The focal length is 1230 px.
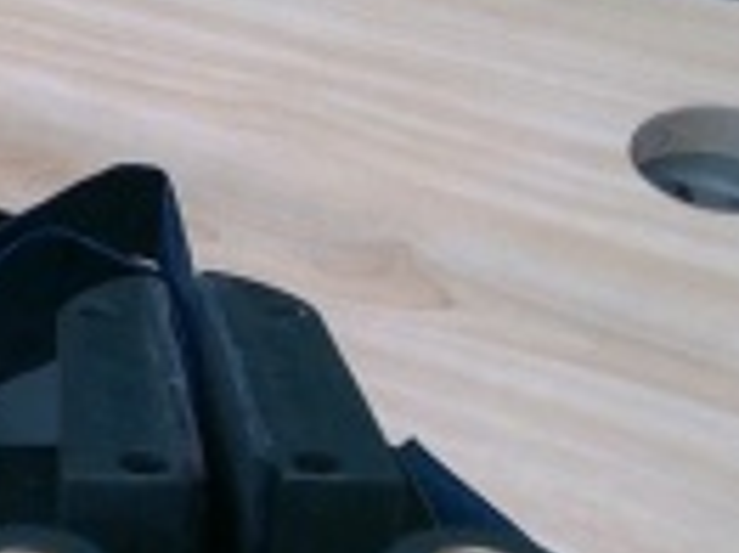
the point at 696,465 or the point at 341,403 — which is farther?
the point at 696,465

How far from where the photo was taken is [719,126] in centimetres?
39.4

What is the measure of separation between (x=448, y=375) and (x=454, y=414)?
0.01m

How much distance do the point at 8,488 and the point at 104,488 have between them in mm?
17

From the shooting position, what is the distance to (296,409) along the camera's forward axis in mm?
87

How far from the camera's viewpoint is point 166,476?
0.08m

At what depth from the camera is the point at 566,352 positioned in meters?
0.32

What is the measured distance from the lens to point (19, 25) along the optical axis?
42.1 centimetres

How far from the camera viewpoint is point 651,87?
0.40m

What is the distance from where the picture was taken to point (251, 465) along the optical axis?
0.08 meters

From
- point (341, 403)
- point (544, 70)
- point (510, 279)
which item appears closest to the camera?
point (341, 403)

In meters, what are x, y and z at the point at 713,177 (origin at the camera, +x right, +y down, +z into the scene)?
(0.095, -0.028, 0.386)

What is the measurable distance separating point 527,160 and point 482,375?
0.09 metres

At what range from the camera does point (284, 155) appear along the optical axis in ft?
1.22

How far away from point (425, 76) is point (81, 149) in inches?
4.34

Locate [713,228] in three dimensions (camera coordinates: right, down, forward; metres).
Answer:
(0.087, -0.012, 0.352)

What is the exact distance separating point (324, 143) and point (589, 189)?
0.07m

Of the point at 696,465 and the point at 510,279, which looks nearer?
the point at 696,465

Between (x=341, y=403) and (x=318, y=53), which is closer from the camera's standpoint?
(x=341, y=403)

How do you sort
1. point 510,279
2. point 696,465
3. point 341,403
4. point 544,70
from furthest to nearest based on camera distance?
point 544,70 → point 510,279 → point 696,465 → point 341,403

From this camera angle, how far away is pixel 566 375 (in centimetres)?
31.1

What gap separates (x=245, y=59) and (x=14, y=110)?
0.254 ft

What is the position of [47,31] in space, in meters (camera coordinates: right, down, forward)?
(-0.111, -0.086, 0.419)
